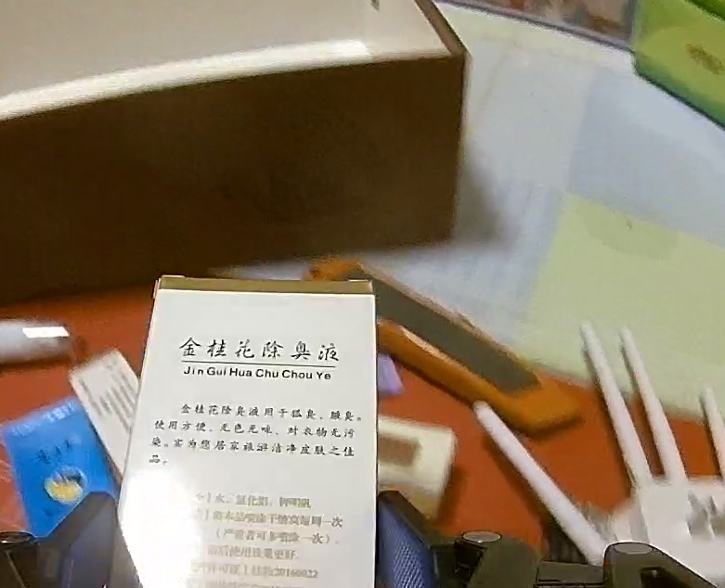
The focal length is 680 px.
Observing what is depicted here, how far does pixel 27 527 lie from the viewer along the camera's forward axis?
26.5cm

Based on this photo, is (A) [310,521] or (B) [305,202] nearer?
(A) [310,521]

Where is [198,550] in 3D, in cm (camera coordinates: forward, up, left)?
(12.4, -4.9, 3.1)

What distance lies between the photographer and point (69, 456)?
0.936 ft

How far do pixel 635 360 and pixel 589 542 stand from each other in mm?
115

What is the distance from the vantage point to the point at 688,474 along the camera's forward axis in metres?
0.287

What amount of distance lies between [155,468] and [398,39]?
0.355m

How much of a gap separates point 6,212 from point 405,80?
20.2 centimetres

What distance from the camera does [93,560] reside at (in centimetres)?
11.0

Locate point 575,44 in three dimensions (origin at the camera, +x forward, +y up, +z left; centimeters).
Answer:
(55.2, 21.2, -18.8)

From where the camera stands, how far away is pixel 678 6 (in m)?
0.448

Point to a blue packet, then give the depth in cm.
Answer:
(60, 468), 28.0 cm

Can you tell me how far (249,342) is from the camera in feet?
0.504

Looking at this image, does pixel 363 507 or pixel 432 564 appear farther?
pixel 363 507

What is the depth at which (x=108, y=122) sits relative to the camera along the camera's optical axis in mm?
287

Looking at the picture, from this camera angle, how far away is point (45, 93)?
1.659ft

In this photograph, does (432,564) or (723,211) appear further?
(723,211)

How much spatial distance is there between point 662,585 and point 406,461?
18.8 cm
